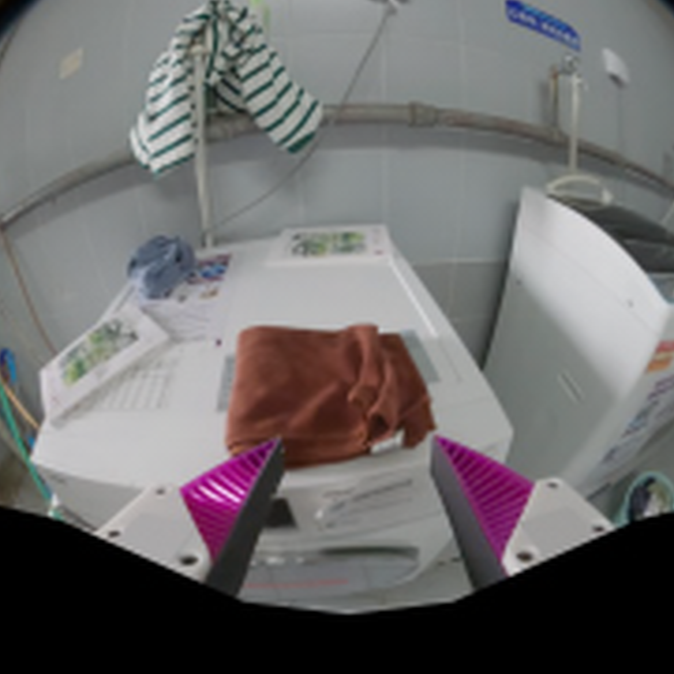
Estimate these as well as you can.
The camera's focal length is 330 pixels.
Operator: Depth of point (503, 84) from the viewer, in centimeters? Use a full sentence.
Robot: Relative to the camera, point (503, 84) sits at a depth of 55.2 cm.
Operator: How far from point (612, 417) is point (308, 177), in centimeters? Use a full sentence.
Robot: Between point (308, 177) and point (612, 417), the distance is 81.0 cm.
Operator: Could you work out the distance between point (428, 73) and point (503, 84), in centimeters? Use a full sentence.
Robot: Measured in 3D, the distance from point (428, 73) to point (503, 84) is 21.5 cm.
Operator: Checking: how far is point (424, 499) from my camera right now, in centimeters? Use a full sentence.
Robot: Point (424, 499) has a depth from the camera of 29.8 cm.
